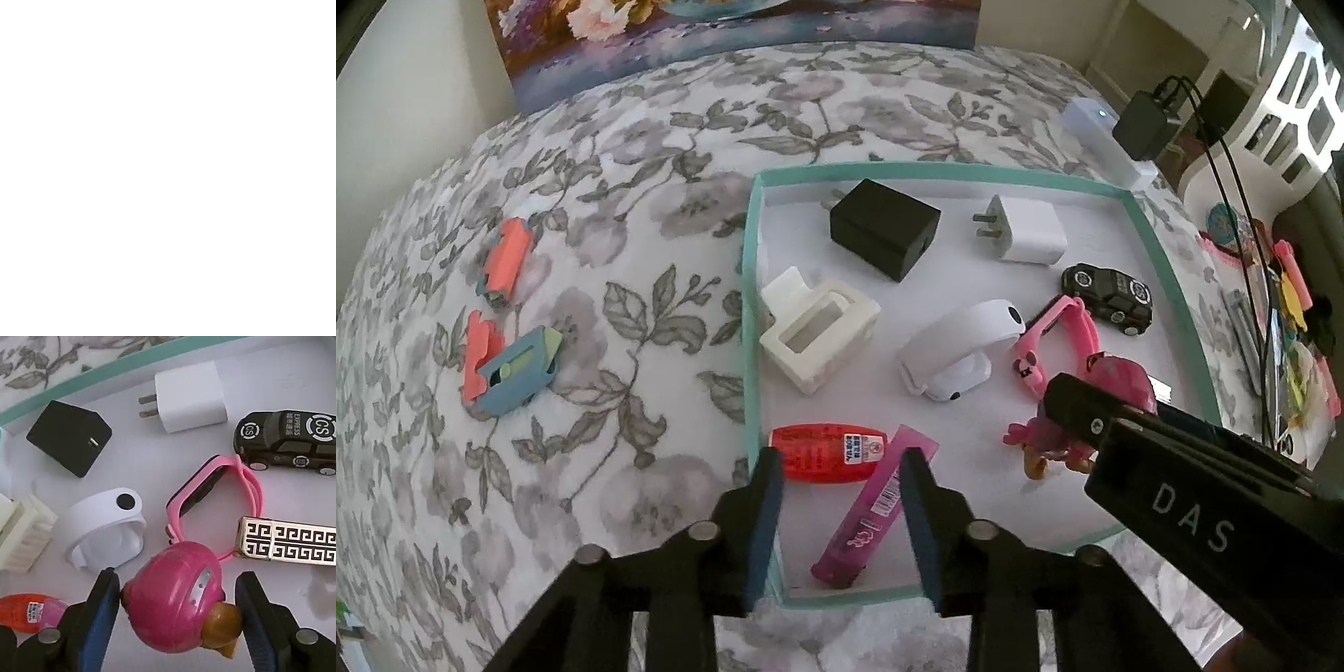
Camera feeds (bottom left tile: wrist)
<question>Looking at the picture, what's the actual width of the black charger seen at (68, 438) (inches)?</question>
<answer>About 1.6 inches across.</answer>
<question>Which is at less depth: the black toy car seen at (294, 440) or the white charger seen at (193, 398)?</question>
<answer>The black toy car is in front.</answer>
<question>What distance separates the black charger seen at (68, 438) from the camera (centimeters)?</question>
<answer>That's 19.3 centimeters.</answer>
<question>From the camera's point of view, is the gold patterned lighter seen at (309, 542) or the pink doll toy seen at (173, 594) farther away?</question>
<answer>That's the gold patterned lighter.</answer>
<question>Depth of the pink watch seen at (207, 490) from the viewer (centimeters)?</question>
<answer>It's 17.7 centimeters away.</answer>
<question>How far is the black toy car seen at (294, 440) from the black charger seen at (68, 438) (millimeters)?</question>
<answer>They're about 141 millimeters apart.</answer>
